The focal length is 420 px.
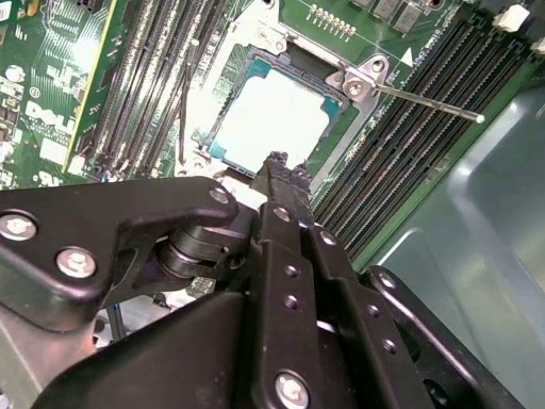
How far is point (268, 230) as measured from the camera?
10.8cm

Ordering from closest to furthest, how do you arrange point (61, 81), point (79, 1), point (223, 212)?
point (223, 212), point (79, 1), point (61, 81)

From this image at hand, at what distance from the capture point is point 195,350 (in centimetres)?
6.8

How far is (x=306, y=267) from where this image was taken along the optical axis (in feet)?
0.322

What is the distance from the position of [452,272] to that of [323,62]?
109 mm

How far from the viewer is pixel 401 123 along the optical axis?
0.677ft

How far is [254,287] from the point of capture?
86mm

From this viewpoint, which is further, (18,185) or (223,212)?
(18,185)

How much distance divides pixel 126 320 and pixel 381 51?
0.244 m

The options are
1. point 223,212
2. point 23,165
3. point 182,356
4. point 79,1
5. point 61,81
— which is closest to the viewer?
point 182,356

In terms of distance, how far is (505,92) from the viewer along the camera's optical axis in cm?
19.8

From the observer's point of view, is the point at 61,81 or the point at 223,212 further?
the point at 61,81

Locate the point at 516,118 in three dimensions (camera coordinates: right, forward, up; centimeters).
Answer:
(11.2, 20.1, 3.9)

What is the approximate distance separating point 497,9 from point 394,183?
0.087m

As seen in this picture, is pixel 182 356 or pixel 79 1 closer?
pixel 182 356

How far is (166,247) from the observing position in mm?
107

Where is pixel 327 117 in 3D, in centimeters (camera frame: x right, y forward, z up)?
(2.5, 19.9, 4.0)

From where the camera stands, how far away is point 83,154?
20.1cm

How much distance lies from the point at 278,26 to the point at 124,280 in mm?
133

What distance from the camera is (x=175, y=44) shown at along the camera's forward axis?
0.186 m

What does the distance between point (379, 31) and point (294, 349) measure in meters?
0.158

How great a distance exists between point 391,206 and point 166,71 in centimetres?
13.2

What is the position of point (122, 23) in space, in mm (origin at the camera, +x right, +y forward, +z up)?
(-60, 168, 73)
